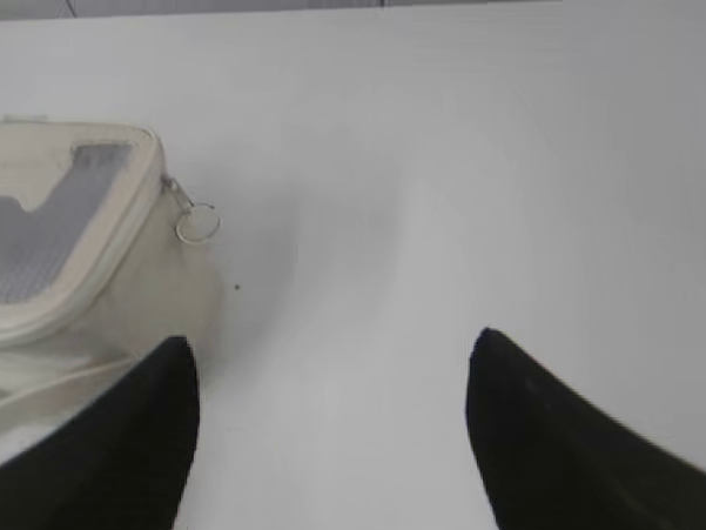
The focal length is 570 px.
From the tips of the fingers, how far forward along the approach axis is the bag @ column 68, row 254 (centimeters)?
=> The bag @ column 68, row 254 is 16.4 cm ahead.
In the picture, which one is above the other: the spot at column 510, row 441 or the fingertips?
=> The fingertips appear above the spot at column 510, row 441 in the picture.
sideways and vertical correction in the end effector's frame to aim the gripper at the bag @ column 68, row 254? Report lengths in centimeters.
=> Shift 12.7 cm left and 4.1 cm down.
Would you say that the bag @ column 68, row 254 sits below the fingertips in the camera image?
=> No.
